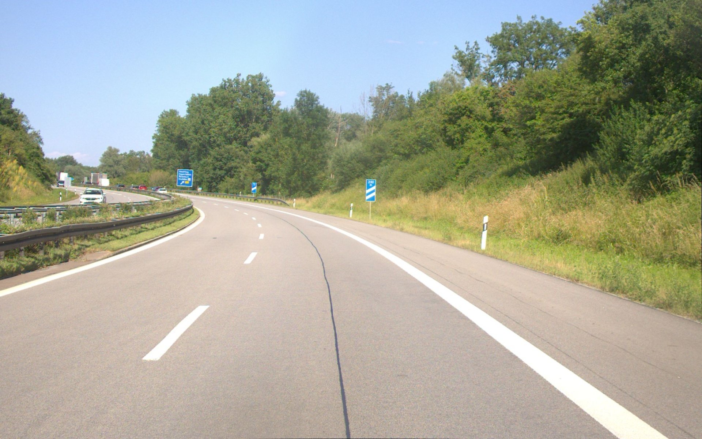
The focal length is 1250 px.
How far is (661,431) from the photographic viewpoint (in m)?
8.23

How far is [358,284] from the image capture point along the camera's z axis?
22209 millimetres

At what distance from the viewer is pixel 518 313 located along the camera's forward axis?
16.7 metres

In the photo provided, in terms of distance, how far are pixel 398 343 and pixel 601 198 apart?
1239 inches

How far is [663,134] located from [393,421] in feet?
111

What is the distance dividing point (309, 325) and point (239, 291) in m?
5.61

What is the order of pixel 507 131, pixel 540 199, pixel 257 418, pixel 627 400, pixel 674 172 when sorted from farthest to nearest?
pixel 507 131, pixel 540 199, pixel 674 172, pixel 627 400, pixel 257 418

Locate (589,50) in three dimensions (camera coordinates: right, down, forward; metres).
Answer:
(9.99, -6.77, 51.86)

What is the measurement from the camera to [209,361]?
11807 millimetres

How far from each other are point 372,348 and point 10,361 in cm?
356

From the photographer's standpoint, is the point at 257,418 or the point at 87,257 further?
the point at 87,257

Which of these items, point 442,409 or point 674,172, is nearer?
point 442,409

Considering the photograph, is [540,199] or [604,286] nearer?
[604,286]

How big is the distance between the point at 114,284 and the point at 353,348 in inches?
404

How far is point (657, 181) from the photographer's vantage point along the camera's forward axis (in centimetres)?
3983

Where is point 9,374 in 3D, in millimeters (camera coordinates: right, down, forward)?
(-3015, 1405, 11145)

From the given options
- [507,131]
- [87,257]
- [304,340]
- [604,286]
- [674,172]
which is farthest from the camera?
[507,131]

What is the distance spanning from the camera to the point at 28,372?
11.2 meters

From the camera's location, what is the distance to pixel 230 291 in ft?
66.9

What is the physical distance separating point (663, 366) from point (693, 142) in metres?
25.6

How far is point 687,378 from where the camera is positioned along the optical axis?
35.1 feet

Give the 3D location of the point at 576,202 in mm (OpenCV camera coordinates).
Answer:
(8239, -434, 45375)

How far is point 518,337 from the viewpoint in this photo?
13.7 metres
